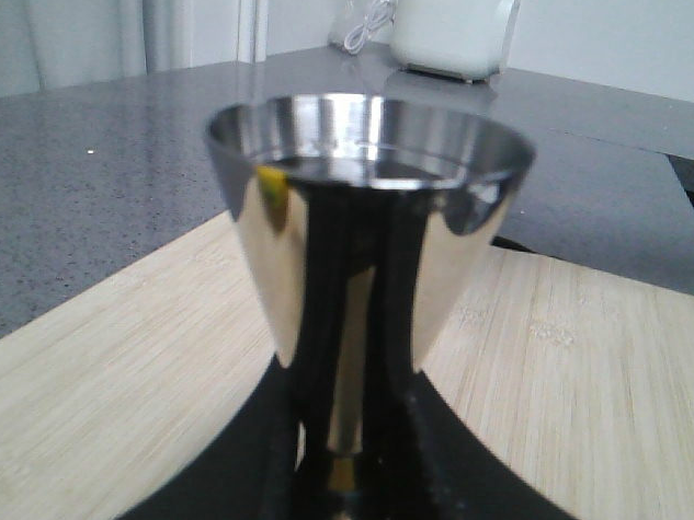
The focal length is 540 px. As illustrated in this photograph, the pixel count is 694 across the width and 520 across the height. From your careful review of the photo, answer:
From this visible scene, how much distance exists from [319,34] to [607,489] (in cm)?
104.5

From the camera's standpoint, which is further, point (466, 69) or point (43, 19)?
point (466, 69)

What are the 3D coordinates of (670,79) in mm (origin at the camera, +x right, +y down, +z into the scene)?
(657, -368, 1095)

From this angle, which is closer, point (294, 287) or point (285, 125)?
point (294, 287)

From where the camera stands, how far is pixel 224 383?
19.6 cm

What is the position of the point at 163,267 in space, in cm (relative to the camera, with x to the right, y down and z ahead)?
(-8.6, 0.4, 25.5)

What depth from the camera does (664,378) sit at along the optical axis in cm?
23.3

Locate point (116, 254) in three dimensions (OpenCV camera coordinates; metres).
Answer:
(-0.125, -0.003, 0.296)

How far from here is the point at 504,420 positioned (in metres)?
0.199

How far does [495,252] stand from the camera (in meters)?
0.318

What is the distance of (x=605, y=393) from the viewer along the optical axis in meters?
0.220

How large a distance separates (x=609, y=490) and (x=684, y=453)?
40 millimetres

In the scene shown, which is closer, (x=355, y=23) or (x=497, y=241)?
(x=497, y=241)

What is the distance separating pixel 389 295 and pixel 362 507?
3.9 cm

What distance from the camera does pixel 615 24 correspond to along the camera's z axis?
1086 millimetres

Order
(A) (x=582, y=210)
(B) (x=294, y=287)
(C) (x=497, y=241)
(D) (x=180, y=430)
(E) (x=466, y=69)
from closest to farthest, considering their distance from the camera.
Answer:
(B) (x=294, y=287)
(D) (x=180, y=430)
(C) (x=497, y=241)
(A) (x=582, y=210)
(E) (x=466, y=69)

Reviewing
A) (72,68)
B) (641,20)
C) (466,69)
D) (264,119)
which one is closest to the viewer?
(264,119)

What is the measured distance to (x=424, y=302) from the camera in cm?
7.1

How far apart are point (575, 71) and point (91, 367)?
122.1cm

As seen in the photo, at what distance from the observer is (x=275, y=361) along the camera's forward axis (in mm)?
91

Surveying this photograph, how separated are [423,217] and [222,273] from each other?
21.0 centimetres

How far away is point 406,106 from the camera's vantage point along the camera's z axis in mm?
109
